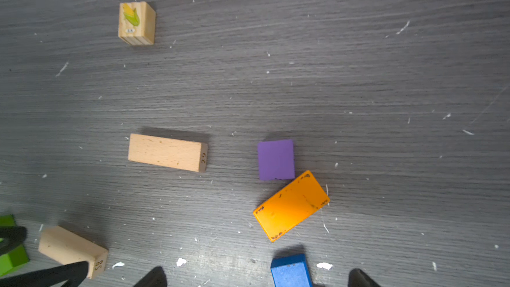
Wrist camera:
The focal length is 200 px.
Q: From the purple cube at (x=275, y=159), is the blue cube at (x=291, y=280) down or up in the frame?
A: Down.
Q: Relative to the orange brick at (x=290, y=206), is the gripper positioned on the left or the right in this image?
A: Left.
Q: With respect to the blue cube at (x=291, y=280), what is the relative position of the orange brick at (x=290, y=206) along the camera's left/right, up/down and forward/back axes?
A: Left by 0.1 cm, up by 5.6 cm, forward by 0.0 cm.
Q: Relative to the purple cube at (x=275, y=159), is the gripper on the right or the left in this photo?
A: Left.
